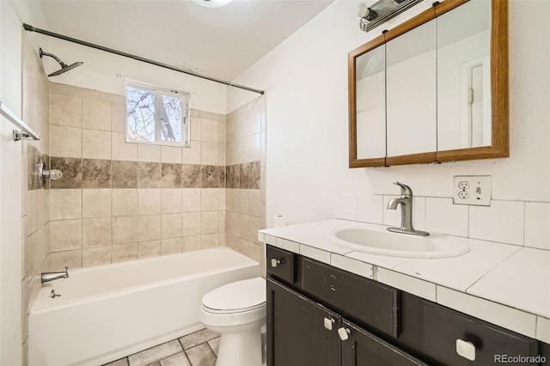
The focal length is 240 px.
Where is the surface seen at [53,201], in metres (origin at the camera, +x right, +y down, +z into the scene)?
(-1.84, 0.15, 2.02)

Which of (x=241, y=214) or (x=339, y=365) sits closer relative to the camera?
(x=339, y=365)

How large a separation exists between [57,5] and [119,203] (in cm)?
153

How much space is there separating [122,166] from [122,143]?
21cm

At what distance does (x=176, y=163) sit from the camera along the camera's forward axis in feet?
8.45

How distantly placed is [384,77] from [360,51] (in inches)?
8.6

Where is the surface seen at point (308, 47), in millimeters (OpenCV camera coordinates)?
(244, -974, 1740)

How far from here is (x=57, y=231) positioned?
2027 millimetres

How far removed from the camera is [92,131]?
2158 mm

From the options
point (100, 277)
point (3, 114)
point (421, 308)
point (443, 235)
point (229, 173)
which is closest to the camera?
point (421, 308)

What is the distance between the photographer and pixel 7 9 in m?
1.12

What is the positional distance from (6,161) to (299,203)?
1.58 m

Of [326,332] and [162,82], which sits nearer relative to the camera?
[326,332]

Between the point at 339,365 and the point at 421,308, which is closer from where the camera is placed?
the point at 421,308

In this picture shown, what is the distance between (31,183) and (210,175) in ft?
4.99

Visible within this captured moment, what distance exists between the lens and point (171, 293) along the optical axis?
5.99ft

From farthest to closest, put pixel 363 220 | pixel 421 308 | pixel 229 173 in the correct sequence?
pixel 229 173 → pixel 363 220 → pixel 421 308

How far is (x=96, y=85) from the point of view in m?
2.17

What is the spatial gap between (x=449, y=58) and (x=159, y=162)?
244 centimetres

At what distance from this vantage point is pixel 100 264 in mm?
2199

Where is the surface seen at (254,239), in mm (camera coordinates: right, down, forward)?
(-196, 546, 2348)

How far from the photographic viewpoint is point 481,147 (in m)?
0.91

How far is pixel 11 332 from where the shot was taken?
3.65 feet
